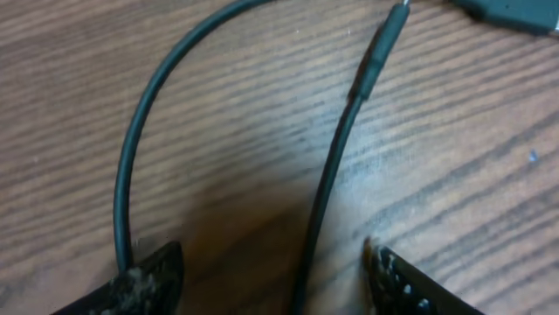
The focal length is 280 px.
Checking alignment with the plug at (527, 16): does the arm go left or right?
Right
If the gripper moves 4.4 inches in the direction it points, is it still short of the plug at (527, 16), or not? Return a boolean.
False
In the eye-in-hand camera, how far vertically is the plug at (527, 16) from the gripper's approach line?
Up: 2.9 inches
